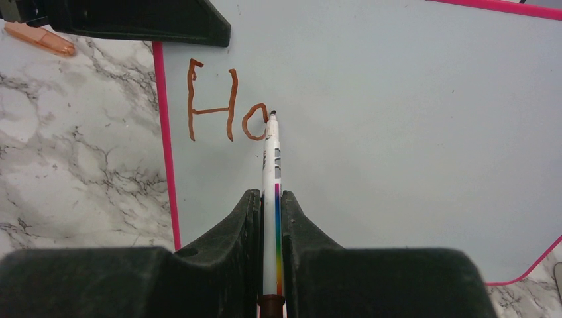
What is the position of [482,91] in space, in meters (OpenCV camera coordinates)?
(0.146, -0.050, 0.207)

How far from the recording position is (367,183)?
9.75 inches

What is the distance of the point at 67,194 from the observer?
33.0cm

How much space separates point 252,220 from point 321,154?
5.15 inches

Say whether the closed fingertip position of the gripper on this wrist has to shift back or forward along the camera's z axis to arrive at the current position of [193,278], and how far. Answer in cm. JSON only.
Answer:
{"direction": "back", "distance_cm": 10.5}

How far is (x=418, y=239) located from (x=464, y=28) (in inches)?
8.08

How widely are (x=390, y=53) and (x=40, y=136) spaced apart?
39.9cm

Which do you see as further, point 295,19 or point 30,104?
point 30,104

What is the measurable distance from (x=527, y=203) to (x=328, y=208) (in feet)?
0.665

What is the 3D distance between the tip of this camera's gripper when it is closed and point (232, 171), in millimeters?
86

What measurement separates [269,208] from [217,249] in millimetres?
57

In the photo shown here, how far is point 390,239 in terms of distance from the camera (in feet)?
0.966

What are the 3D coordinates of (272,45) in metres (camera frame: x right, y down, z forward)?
(-0.007, -0.071, 0.176)

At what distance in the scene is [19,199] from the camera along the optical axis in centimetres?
31.9

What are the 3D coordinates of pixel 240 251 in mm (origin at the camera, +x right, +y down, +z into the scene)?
(-11, 24, 77)

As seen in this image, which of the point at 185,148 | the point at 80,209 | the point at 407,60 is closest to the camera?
the point at 407,60

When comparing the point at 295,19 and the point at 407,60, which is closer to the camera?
the point at 295,19

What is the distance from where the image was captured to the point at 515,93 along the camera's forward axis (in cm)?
21.0

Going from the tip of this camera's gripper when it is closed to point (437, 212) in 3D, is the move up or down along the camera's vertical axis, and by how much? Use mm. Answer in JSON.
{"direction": "down", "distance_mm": 31}

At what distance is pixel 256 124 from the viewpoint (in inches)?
8.10

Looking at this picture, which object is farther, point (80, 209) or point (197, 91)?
point (80, 209)

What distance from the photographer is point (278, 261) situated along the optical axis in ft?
0.364

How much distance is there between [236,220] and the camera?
10.2 cm

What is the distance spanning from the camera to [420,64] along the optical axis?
19.2cm

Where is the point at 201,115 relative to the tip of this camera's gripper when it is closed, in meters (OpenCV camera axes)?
(-0.051, -0.050, 0.049)

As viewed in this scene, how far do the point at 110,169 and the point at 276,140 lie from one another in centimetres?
27.1

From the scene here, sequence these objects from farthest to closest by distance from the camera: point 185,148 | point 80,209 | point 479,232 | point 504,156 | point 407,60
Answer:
point 80,209 > point 479,232 > point 504,156 > point 185,148 > point 407,60
